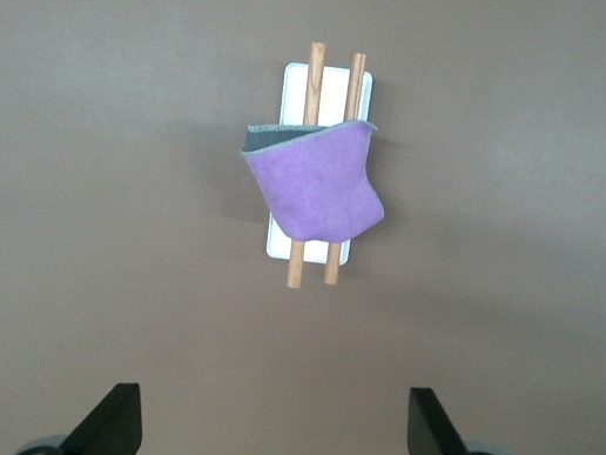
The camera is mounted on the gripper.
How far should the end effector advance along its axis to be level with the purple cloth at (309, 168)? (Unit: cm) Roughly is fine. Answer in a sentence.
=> The purple cloth at (309, 168) lies ahead of the gripper tips, along the gripper axis, by 28 cm.
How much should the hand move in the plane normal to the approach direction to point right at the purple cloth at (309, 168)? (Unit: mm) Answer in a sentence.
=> The alignment correction needed for the purple cloth at (309, 168) in the gripper's own frame is 15 mm to the right and 107 mm up.
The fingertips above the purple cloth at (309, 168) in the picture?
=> No.
